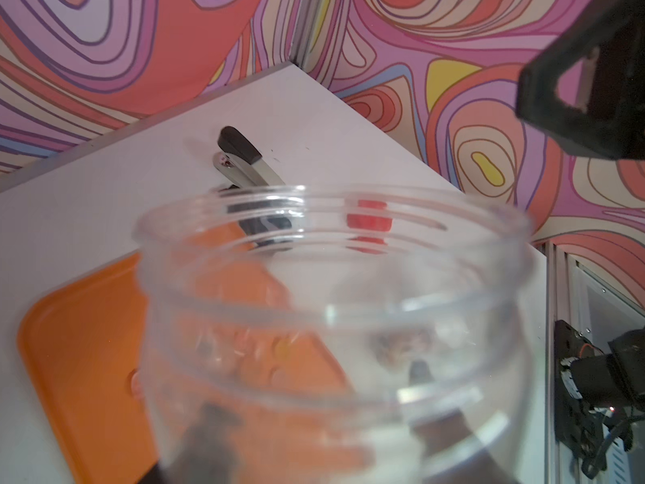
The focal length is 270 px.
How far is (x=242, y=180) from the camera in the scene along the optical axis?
405 mm

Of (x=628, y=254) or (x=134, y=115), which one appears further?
(x=628, y=254)

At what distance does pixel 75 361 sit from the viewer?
0.245 meters

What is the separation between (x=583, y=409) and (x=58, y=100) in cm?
82.0

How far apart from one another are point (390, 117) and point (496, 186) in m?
0.288

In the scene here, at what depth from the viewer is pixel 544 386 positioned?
1.410 ft

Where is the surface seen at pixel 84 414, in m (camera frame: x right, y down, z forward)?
(-0.208, 0.141, 0.230)

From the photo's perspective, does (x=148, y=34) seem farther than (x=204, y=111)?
No

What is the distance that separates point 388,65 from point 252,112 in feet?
1.078

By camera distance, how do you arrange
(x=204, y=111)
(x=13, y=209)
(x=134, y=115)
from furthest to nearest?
(x=204, y=111) > (x=134, y=115) > (x=13, y=209)

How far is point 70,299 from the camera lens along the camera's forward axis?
26.5 centimetres

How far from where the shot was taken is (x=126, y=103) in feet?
1.307

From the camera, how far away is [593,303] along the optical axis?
0.581 meters

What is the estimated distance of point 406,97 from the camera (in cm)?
62.4

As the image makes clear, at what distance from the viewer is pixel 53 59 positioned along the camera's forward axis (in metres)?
0.300

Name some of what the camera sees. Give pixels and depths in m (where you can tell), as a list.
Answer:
- stapler (243, 159): 0.379 m
- jar (335, 293)

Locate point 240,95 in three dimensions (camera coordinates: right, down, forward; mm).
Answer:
(-163, -270, 523)

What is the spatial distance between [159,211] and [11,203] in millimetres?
147
